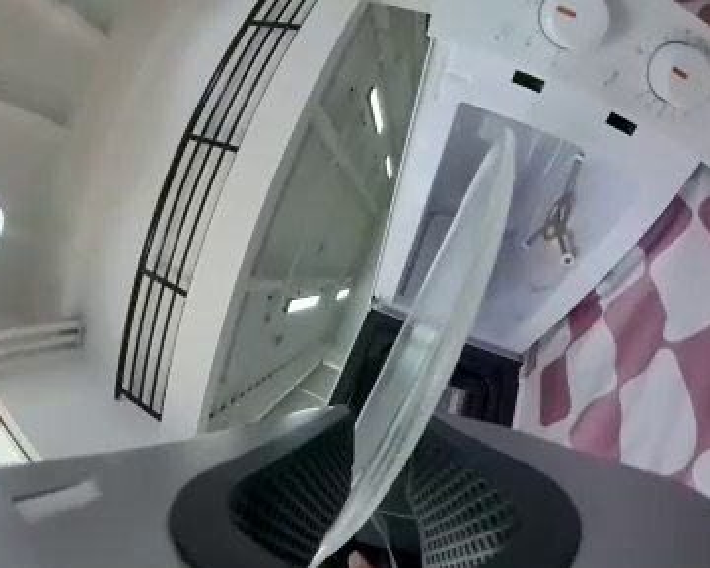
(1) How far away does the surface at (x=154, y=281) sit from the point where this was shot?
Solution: Roughly 2.99 m
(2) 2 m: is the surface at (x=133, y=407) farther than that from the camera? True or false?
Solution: True
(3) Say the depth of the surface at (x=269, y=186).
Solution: Roughly 2.52 m
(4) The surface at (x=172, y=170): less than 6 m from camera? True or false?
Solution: True
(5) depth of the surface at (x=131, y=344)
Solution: Roughly 3.13 m
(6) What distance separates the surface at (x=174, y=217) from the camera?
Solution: Roughly 2.89 m
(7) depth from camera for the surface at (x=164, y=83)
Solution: Roughly 2.77 m
